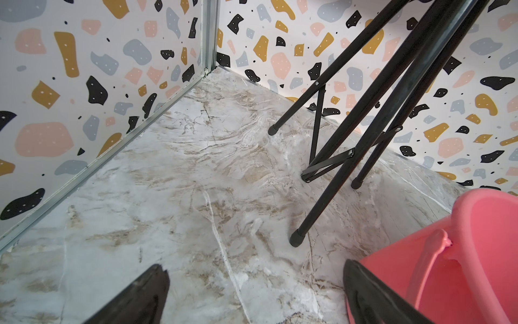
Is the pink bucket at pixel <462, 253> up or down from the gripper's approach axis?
The gripper should go down.
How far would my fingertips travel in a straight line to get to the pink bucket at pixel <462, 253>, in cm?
It's 15.4 cm.
